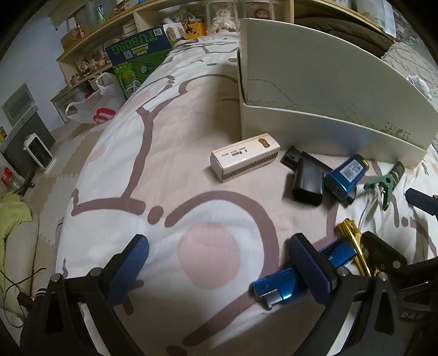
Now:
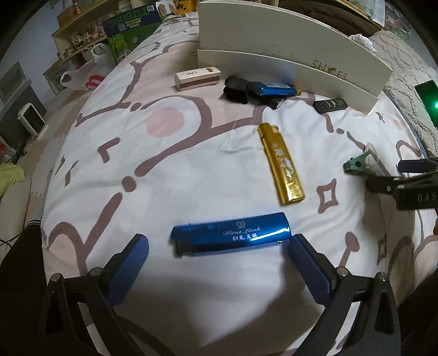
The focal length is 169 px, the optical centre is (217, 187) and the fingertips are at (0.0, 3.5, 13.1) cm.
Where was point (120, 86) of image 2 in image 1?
[125, 155]
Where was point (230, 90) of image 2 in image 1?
[305, 193]
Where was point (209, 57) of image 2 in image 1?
[261, 117]
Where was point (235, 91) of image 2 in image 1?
[310, 194]
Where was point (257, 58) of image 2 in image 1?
[327, 122]
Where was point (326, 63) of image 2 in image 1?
[396, 125]
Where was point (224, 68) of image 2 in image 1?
[280, 135]
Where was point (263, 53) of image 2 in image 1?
[337, 115]
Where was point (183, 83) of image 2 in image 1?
[227, 173]
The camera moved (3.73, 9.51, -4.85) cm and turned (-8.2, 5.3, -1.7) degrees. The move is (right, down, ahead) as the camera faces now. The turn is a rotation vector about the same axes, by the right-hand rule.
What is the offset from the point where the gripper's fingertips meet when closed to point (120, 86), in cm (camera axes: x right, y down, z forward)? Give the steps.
Same point in image 1: (125, 155)
Lens distortion: too large to triangulate
Depth ≈ 19.0 cm
Right of the camera ≈ -14.8 cm
Down from the camera ≈ -15.3 cm
From the fingertips = (right, down, depth) − fingertips = (-14.8, -15.3, 19.0) − (0.0, 3.5, 13.1) = (-14.8, -18.8, 5.9) cm
Would the fingertips close on that exact spot? no
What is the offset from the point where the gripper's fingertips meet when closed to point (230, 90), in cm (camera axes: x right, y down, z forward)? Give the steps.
Same point in image 1: (305, 193)
Lens distortion: too large to triangulate
Depth ≈ 16.5 cm
Right of the camera ≈ 1.5 cm
Down from the camera ≈ -10.8 cm
From the fingertips = (right, down, depth) − fingertips = (1.5, -10.8, 16.5) − (0.0, 3.5, 13.1) = (1.5, -14.3, 3.4) cm
Would the fingertips close on that exact spot? no
